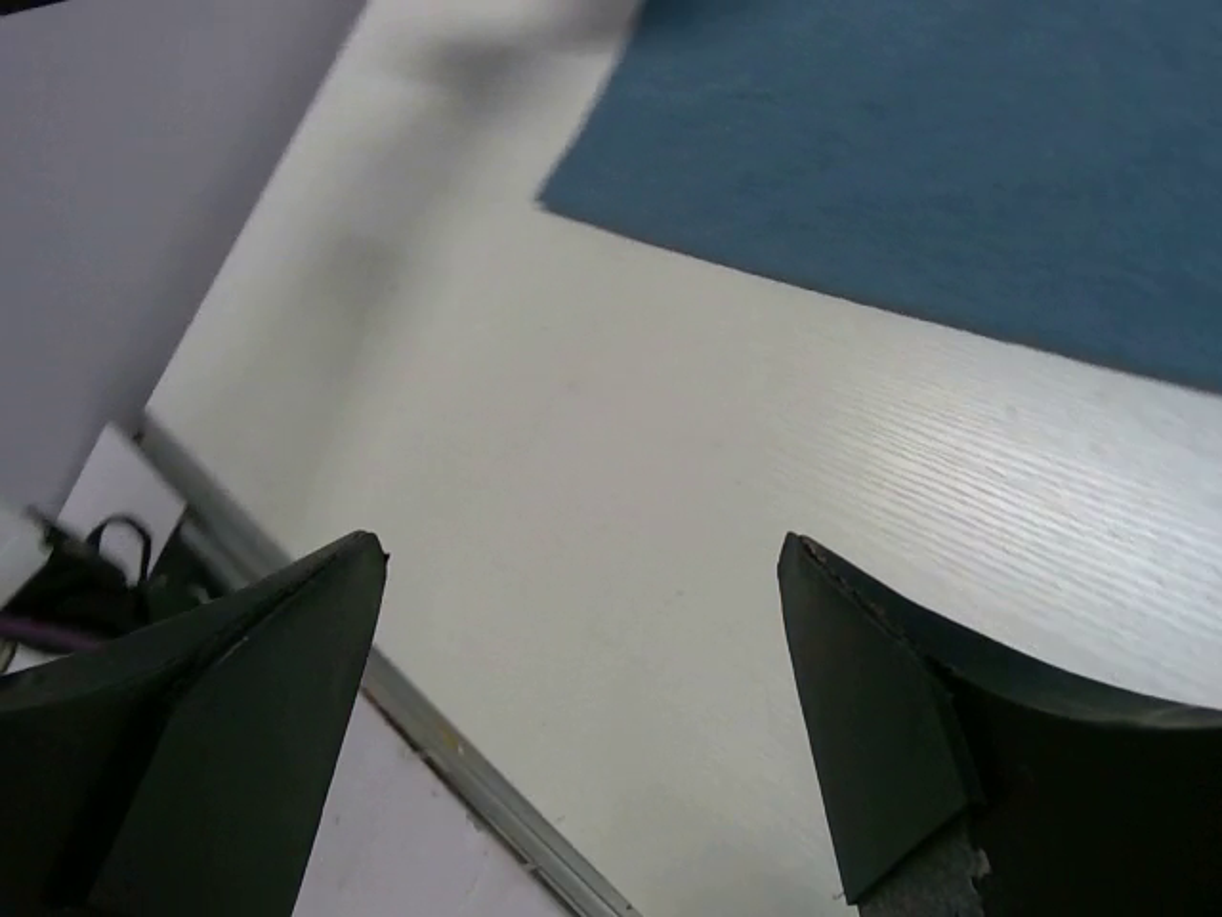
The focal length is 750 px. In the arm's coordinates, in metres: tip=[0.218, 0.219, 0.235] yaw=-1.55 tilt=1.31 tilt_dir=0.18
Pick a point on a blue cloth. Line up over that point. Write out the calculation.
Blue cloth: pixel (990, 167)
Going straight down, the gripper lands at: (850, 670)
Gap right in the image ~ 0.093 m
Gap up in the image ~ 0.225 m
Image right, in the arm's axes = (cos(yaw), sin(yaw)) = (cos(-1.55), sin(-1.55)) = (0.021, -1.000)
Image up, in the arm's axes = (-sin(yaw), cos(yaw)) = (1.000, 0.021)
Move = gap right * image right + gap up * image up = 0.093 * (0.021, -1.000) + 0.225 * (1.000, 0.021) = (0.227, -0.088) m
New position = tip + move = (0.218, 0.219) + (0.227, -0.088) = (0.445, 0.131) m
Distance to move = sqrt(0.227**2 + (-0.088)**2) = 0.243 m
Lined up before moving (within 0.02 m)? 0.243 >= 0.02, so no
